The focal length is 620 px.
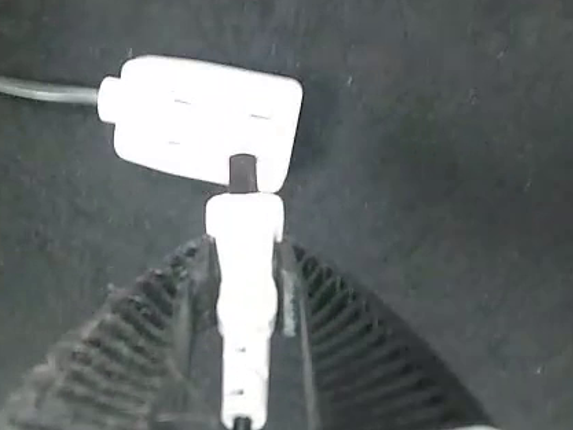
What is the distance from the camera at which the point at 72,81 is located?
183mm

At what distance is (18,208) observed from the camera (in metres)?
0.20

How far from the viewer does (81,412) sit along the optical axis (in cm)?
8.6

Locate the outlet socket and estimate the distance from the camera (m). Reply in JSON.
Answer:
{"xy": [205, 118], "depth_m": 0.168}

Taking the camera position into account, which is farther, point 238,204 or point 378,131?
point 378,131

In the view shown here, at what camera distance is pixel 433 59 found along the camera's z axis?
0.595 feet

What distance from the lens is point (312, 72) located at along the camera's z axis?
0.18 m

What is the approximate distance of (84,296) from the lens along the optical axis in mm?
206

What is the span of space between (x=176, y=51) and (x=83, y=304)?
0.290 feet

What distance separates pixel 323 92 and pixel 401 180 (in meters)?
0.04

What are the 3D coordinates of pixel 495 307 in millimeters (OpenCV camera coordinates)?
(68, 30, 207)

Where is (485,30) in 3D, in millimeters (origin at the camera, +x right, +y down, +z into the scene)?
(58, -53, 179)

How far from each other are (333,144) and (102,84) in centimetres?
7.0

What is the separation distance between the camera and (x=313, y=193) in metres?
0.19

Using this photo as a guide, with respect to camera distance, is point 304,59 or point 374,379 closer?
point 374,379

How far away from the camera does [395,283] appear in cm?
20.5

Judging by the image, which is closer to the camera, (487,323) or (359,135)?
(359,135)

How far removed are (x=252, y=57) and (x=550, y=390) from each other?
15.0 centimetres
